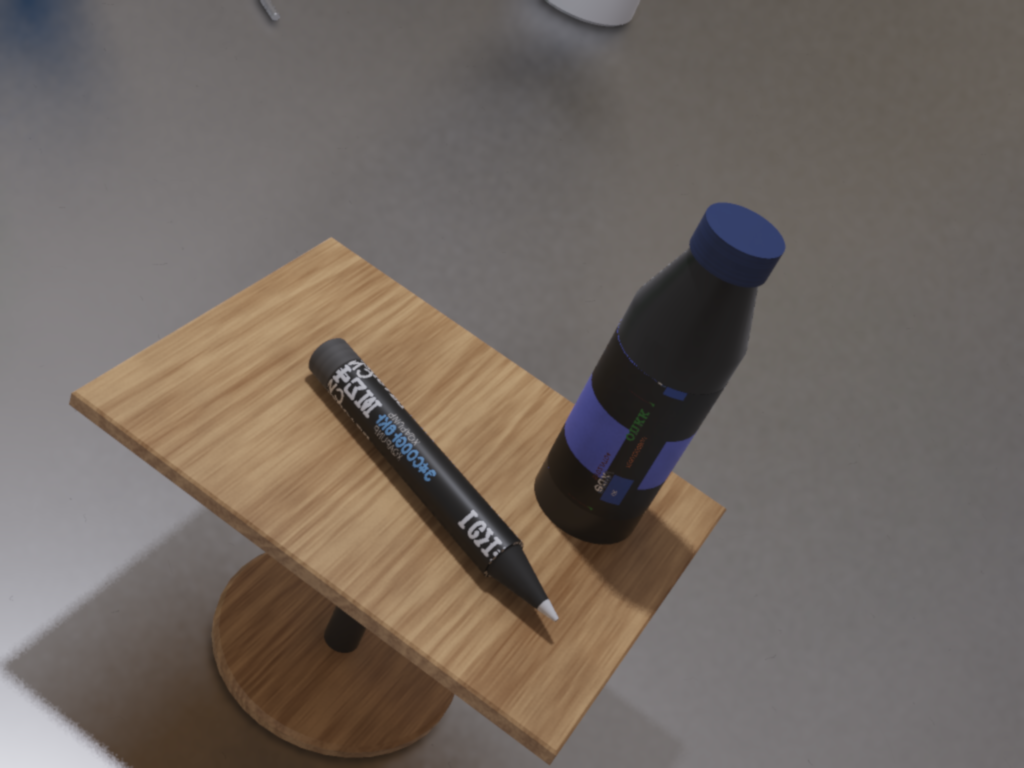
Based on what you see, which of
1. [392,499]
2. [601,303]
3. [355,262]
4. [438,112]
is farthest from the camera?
[438,112]

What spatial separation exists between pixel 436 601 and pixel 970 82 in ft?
3.935

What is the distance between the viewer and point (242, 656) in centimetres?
57.6

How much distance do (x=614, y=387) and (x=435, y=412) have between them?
0.308 feet

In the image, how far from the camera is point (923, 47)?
4.912 feet

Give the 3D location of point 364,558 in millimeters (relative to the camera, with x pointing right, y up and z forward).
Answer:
(-53, -62, 477)

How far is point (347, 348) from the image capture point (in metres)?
0.529

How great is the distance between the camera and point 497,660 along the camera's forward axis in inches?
18.30

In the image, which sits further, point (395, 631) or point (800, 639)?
point (800, 639)

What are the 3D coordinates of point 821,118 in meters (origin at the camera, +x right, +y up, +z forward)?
(0.289, 0.248, 1.248)

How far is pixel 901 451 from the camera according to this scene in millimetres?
890

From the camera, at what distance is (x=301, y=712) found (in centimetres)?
56.6

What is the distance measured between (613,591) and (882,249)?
0.671 metres

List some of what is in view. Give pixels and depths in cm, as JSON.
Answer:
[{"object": "bottle", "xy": [658, 378], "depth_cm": 47.2}]

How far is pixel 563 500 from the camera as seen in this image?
518 mm

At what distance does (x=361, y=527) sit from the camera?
1.598 feet

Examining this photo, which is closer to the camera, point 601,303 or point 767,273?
point 767,273

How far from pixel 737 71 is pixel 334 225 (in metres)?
0.559
